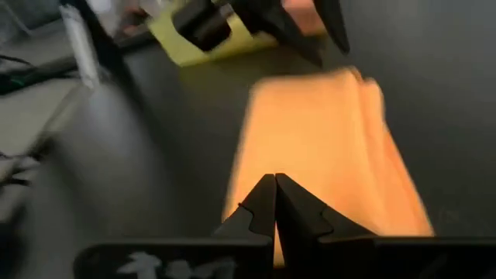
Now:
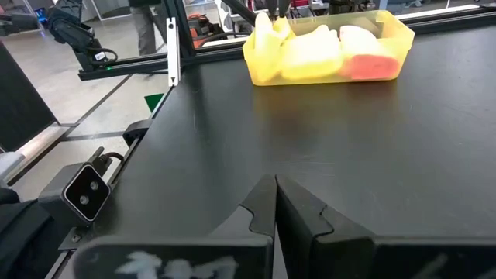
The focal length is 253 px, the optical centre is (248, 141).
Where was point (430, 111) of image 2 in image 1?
[361, 52]
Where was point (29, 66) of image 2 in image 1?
out of view
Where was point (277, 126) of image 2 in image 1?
[200, 104]
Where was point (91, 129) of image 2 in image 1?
hidden
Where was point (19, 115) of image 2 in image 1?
out of view
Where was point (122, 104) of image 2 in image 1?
hidden
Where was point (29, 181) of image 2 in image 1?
out of view
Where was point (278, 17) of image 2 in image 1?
out of view
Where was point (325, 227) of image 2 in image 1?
on the gripper
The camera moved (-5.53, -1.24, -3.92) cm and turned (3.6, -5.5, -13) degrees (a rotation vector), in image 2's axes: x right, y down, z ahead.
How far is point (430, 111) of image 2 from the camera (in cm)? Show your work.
Match in image 1: (361, 52)
Lens distortion: small
Without the rotation = (361, 52) rotated by (-3.6, 5.5, 13) degrees = (405, 96)
Disparity in x = 405 - 430 = -25 px
Pixels from centre = 405 - 248 = 157 px
Depth = (focal length * move right - pixels from centre * move ahead) / disparity = (253 * (-5.53) - 157 * (-3.92)) / (-25) = (-1399.09 - (-615.44)) / (-25) = -783.65 / (-25) = 31.3 cm
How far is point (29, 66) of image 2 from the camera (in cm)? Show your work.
Match in image 1: out of view, so can't triangulate
Depth ~ 409.5 cm
